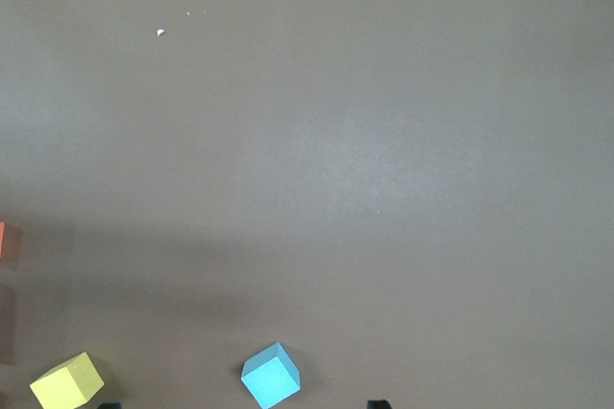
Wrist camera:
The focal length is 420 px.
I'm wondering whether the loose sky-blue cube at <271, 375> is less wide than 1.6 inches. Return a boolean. false
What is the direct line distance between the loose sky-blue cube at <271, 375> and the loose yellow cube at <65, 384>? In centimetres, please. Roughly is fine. 29
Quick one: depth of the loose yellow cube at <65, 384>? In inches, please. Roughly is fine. 23
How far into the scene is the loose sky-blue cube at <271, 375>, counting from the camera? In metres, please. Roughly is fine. 0.57
